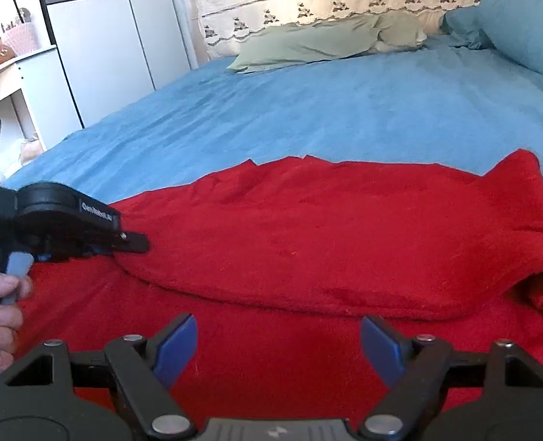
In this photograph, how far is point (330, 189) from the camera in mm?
303

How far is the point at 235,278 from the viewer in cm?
22.1

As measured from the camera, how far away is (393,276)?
0.625ft

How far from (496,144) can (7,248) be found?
0.432 m

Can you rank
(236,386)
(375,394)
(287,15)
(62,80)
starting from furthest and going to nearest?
(287,15), (62,80), (236,386), (375,394)

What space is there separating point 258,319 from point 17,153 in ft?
4.341

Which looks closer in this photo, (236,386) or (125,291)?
(236,386)

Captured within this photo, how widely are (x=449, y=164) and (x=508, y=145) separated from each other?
0.082 meters

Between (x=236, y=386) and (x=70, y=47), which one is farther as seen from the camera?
(x=70, y=47)

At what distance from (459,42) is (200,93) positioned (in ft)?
2.835

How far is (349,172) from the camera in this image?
1.054ft

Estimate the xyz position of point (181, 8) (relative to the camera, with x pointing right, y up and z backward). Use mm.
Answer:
(-480, 1130, -1646)

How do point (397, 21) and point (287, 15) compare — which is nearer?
point (397, 21)

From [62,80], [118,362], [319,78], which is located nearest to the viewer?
[118,362]

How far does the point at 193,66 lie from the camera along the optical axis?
1.799 meters

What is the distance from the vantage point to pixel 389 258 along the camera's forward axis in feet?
0.673

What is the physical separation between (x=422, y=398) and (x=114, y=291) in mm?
236

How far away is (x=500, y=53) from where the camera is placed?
77.7 centimetres

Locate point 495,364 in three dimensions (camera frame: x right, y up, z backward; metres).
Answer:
(0.054, -0.034, -0.070)

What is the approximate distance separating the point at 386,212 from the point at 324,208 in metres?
0.049

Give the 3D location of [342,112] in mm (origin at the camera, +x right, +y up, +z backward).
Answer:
(104, 160, -512)

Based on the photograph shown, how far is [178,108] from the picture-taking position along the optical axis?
82.9cm

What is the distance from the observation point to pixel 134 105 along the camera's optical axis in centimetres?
101.6
